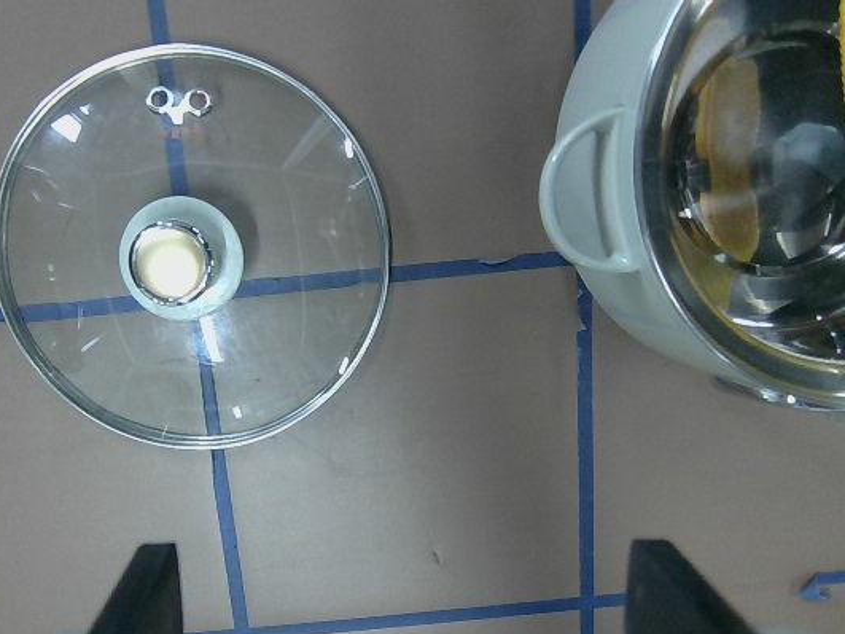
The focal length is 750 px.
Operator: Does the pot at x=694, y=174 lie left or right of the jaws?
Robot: Easy: right.
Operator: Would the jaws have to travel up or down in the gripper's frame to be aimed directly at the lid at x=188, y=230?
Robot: Move the gripper up.
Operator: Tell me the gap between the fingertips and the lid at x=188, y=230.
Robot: About 10.8in from the lid at x=188, y=230.
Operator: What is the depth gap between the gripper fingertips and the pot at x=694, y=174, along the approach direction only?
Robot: Approximately 10.8in.
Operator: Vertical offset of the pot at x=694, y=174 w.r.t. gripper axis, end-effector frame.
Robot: 3.8in up.
